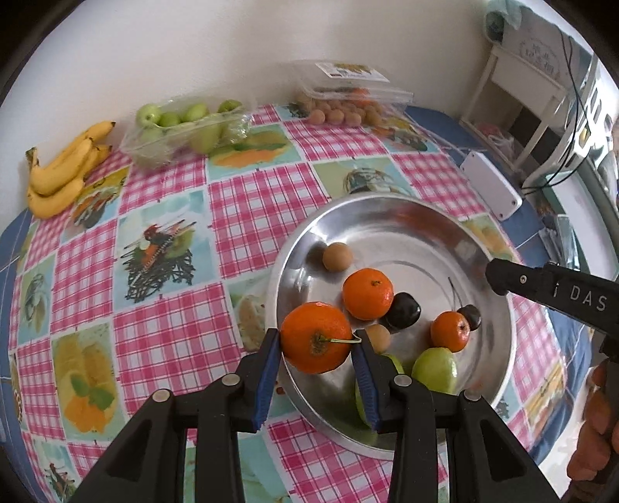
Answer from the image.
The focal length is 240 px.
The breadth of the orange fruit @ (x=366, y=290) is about 3.9 centimeters.
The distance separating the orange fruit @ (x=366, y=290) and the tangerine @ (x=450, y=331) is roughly 8.1 centimeters.
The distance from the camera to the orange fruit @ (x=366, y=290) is 17.2 centimeters.
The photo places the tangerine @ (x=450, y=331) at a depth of 16.9 centimeters.
